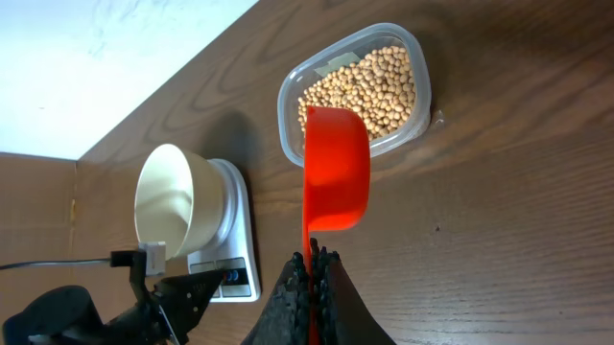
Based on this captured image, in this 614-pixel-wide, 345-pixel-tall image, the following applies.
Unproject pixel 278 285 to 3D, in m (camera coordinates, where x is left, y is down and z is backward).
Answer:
(0.007, 0.030, -0.083)

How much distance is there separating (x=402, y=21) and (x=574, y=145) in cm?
20.7

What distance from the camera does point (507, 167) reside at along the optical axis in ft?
0.880

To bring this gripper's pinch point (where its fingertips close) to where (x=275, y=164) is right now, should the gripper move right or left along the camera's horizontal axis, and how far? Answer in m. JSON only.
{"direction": "left", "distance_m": 0.040}

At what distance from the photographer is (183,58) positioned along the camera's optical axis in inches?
24.67

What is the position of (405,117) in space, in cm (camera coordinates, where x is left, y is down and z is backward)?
(-8.9, -4.7, -27.4)

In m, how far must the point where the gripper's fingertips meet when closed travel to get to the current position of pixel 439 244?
0.242

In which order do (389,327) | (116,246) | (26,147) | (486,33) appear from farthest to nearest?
1. (26,147)
2. (116,246)
3. (389,327)
4. (486,33)

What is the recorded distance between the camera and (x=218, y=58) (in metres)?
0.570

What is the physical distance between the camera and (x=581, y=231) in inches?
9.19

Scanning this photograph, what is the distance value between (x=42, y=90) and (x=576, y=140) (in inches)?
35.06

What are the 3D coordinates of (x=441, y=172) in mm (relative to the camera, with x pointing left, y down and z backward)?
(-134, 1, -303)

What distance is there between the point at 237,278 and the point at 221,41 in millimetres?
415

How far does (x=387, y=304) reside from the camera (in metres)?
0.322

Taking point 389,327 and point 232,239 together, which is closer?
point 389,327

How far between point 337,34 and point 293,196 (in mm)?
219

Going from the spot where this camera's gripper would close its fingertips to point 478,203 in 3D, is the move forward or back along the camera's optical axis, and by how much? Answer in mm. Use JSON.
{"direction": "forward", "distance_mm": 184}

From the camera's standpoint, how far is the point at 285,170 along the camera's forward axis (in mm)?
433

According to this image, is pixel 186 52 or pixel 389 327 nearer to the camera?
pixel 389 327

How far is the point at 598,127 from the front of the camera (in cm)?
23.4

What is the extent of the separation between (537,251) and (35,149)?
1.208 metres

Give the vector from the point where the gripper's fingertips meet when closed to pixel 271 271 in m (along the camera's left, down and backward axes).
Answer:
(0.045, 0.104, -0.334)

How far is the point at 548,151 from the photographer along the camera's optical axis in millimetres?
251

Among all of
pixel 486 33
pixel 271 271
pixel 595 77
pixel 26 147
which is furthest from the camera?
pixel 26 147

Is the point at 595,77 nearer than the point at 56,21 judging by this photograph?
Yes

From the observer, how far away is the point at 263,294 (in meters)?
0.433

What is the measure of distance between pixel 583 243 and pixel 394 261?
0.152 meters
